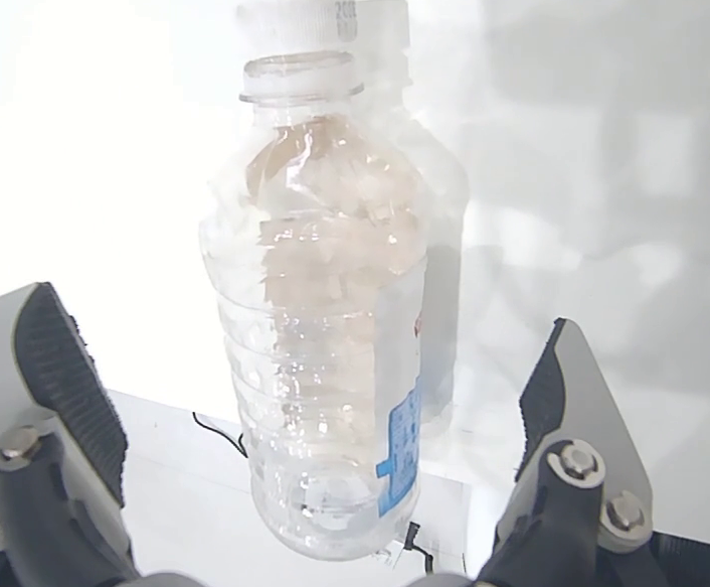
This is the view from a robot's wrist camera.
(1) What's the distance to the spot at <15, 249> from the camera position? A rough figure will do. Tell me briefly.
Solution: 24 cm, roughly.
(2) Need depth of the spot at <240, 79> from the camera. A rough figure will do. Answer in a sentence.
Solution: The spot at <240, 79> sits about 16 cm away.
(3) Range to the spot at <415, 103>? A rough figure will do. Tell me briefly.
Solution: Depth: 14 cm.
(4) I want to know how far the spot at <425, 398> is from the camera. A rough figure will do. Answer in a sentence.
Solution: I'd estimate 20 cm.
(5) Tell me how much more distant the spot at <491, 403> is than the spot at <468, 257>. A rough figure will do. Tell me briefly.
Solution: Around 3 cm deeper.
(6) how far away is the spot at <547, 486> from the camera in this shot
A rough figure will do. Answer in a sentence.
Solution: Its depth is about 8 cm.
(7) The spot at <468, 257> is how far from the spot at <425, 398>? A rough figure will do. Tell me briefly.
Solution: roughly 7 cm
